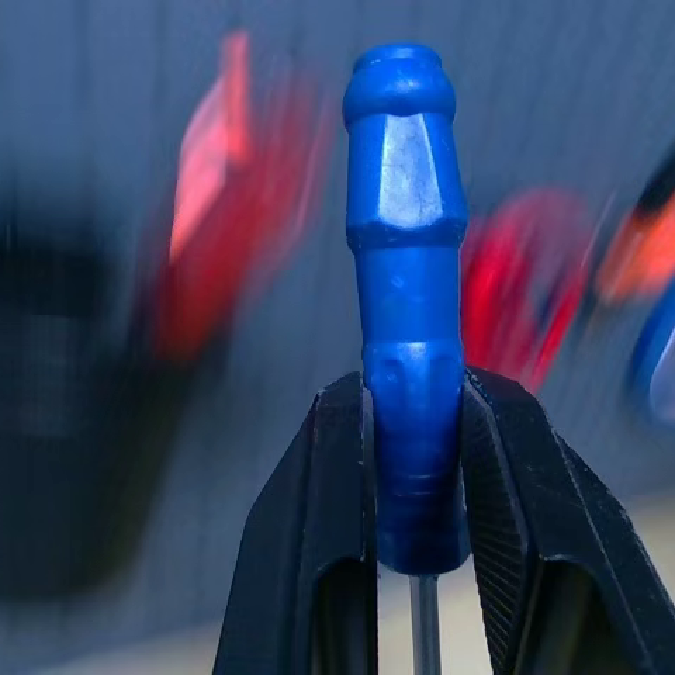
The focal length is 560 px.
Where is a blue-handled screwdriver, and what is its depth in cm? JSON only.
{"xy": [402, 311], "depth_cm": 9.3}
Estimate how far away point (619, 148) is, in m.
0.326
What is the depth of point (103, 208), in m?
0.228
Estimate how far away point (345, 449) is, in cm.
7.3
